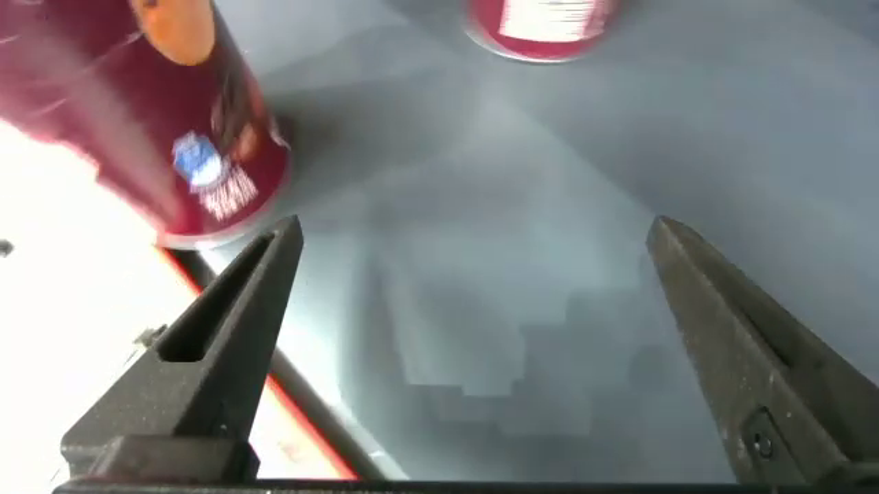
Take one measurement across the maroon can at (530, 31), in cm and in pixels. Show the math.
Physical span ≈ 5.9 cm
Opposite edges: (471, 31), (603, 31)
Span in pixels = 603 − 471 = 132 px
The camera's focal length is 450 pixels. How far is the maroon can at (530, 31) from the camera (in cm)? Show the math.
Depth = focal length × physical span / span in pixels = 450 × 5.9 / 132 = 20.1 cm
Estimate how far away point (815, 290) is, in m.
0.17
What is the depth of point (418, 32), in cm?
21.4
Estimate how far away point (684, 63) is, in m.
0.21
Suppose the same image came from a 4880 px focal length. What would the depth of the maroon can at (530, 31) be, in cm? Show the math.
Depth = focal length × physical span / span in pixels = 4880 × 5.9 / 132 = 218.1 cm
